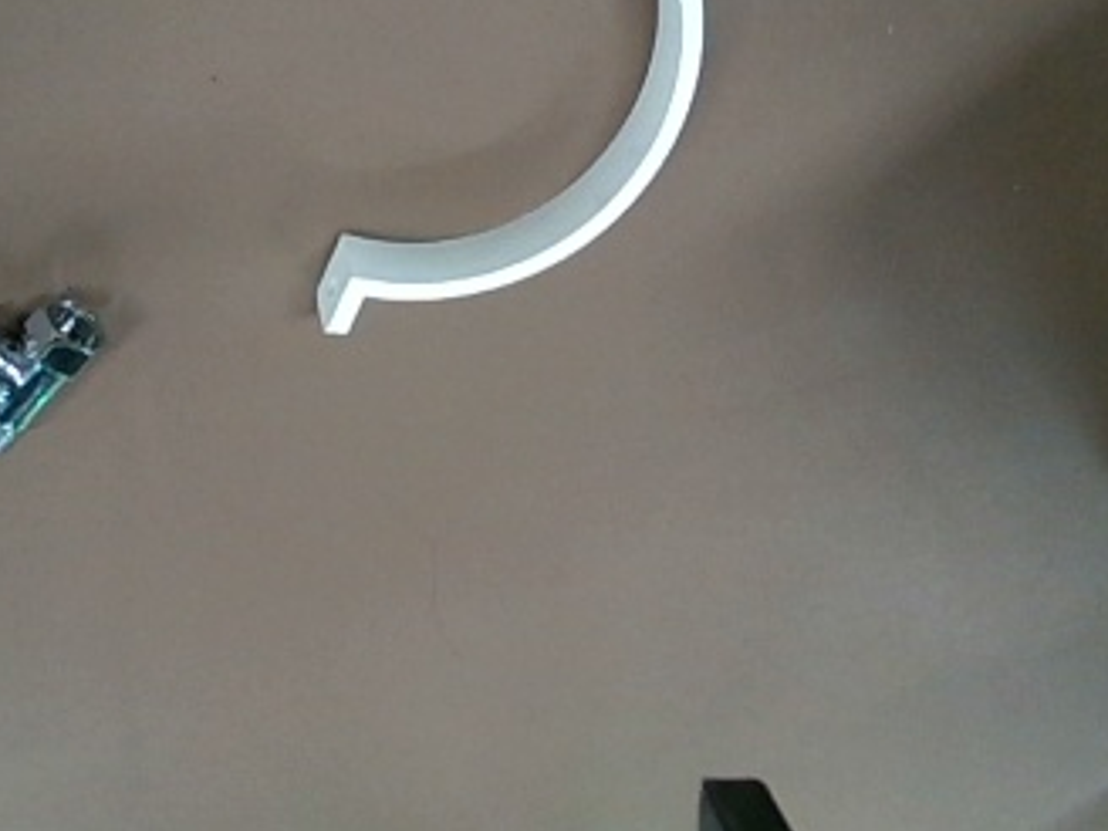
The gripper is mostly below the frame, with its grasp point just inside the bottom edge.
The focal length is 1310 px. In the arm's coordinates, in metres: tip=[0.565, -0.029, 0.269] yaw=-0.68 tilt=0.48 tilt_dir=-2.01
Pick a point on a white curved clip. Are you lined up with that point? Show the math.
White curved clip: pixel (454, 268)
Where the gripper would land: (248, 54)
Offset right in the image ≈ 0.060 m
Offset up in the image ≈ -0.071 m
Image right, in the arm's axes = (cos(yaw), sin(yaw)) = (cos(-0.68), sin(-0.68)) = (0.778, -0.629)
Image up, in the arm's axes = (-sin(yaw), cos(yaw)) = (0.629, 0.778)
Move = offset right * image right + offset up * image up = 0.060 * (0.778, -0.629) + (-0.071) * (0.629, 0.778) = (0.002, -0.093) m
Target = tip + move = (0.565, -0.029) + (0.002, -0.093) = (0.567, -0.122) m
Distance to move = sqrt(0.002^2 + (-0.093)^2) = 0.093 m
Lined up (within 0.02 m)? 0.093 >= 0.02, so no
